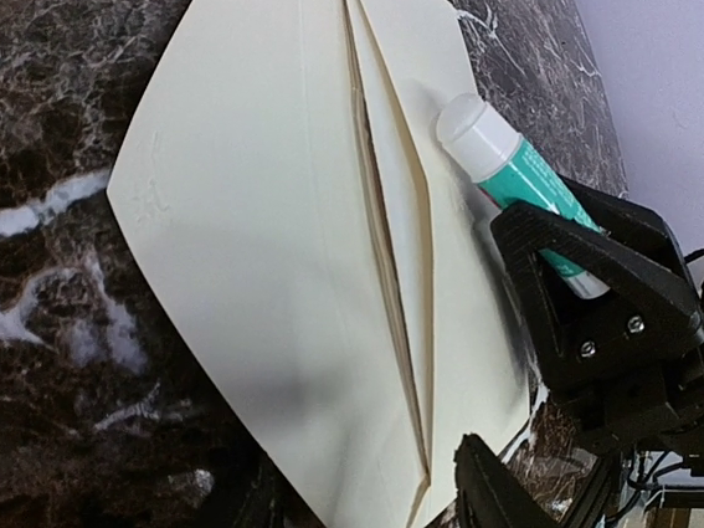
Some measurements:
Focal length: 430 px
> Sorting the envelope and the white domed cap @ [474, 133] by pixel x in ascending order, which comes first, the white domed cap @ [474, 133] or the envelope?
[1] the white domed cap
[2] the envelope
[2]
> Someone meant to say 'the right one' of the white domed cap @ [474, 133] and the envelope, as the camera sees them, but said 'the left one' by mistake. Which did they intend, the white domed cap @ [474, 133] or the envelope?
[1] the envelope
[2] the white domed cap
[2]
